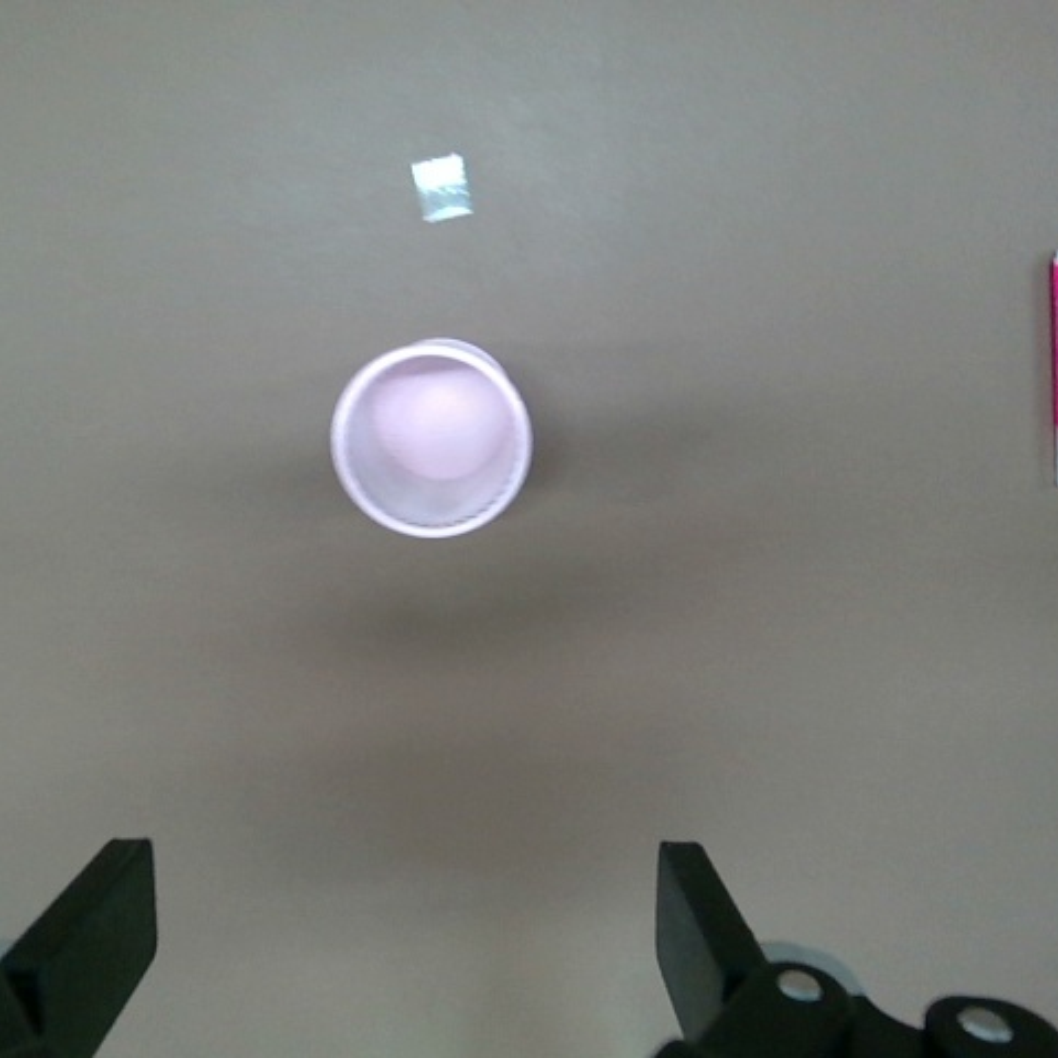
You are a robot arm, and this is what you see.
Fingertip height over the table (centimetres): 34
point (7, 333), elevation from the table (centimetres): 0
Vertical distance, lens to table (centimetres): 48
